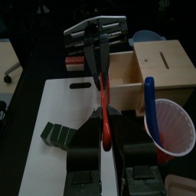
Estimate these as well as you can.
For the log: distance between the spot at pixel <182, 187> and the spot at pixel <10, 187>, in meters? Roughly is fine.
0.39 m.

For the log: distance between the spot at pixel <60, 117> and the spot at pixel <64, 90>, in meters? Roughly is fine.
0.07 m.

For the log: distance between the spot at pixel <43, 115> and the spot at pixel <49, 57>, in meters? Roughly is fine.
0.20 m.

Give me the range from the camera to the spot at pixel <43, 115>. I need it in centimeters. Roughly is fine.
35 cm.

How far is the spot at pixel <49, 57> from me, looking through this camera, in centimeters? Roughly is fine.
47 cm.

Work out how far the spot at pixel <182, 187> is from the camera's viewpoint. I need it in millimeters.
265 mm.

